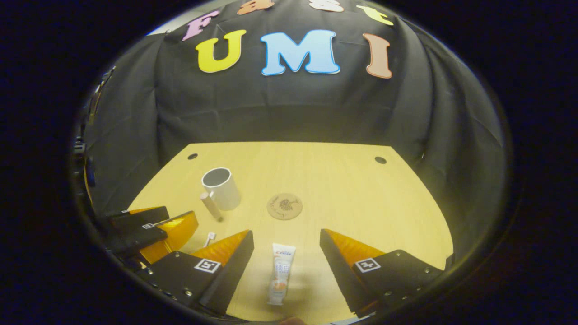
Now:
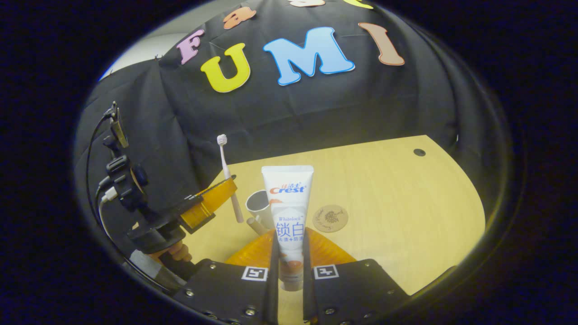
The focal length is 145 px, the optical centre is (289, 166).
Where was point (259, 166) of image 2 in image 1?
[223, 149]
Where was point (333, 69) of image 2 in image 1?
[317, 69]
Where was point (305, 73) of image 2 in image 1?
[289, 68]
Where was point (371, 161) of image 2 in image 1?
[331, 159]
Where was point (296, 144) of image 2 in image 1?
[262, 134]
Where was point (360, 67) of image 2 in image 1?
[344, 72]
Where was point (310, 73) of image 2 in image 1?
[295, 69]
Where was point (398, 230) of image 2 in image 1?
[352, 225]
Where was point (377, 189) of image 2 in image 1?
[334, 185]
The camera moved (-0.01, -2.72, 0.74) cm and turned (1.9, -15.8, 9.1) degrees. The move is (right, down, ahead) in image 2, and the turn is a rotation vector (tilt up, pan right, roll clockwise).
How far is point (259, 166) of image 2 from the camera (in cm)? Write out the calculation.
Same point in image 1: (223, 149)
Lens distortion: too large to triangulate
Depth ≈ 67.3 cm
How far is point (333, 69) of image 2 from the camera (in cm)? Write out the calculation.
Same point in image 1: (317, 69)
Lens distortion: too large to triangulate
Depth ≈ 44.6 cm
